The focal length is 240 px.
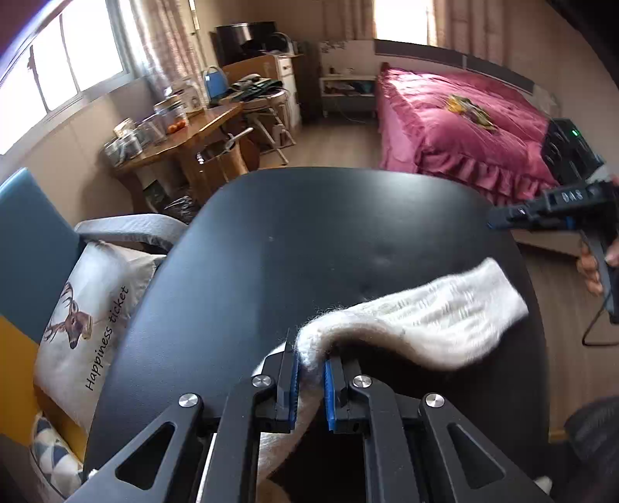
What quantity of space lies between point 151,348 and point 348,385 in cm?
27.7

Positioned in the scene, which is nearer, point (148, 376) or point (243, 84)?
point (148, 376)

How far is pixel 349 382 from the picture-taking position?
7.7 cm

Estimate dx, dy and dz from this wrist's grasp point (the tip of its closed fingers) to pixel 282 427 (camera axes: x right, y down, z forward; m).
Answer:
(-0.008, 0.016, -0.065)

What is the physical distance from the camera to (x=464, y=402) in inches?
6.52

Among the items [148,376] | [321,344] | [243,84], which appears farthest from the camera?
[243,84]

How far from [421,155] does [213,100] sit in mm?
1292

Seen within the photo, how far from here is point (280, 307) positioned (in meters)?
0.260

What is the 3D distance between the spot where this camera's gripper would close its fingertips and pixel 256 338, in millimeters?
129

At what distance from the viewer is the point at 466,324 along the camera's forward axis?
0.169m

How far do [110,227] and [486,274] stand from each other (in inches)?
29.91

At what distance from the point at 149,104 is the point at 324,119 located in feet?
5.544

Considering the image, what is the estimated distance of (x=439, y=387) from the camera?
0.180 meters

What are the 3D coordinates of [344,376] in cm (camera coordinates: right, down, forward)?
(1.3, 3.9, 8.2)

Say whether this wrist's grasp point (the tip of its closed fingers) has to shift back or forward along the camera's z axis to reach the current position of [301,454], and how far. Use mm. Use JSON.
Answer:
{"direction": "forward", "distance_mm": 35}

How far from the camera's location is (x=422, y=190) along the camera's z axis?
1.166 feet

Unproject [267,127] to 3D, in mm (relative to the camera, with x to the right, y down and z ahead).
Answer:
(-283, -977, 1386)

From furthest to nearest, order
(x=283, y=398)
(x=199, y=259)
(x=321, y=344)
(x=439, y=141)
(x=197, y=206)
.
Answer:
(x=197, y=206) > (x=439, y=141) > (x=199, y=259) > (x=321, y=344) > (x=283, y=398)

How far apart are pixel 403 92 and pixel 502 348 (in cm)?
131.4

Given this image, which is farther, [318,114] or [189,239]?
[318,114]

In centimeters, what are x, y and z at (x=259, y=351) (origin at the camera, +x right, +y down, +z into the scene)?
(-5.2, 8.3, 23.1)

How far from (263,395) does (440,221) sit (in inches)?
13.29

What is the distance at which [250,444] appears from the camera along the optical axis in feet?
0.161

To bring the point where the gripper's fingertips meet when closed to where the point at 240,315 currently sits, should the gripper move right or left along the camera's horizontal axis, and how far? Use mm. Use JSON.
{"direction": "left", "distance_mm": 78}

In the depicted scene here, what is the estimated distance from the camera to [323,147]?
5.300 ft

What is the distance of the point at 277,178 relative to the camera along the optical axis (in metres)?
0.424

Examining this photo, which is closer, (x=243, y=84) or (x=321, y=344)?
(x=321, y=344)
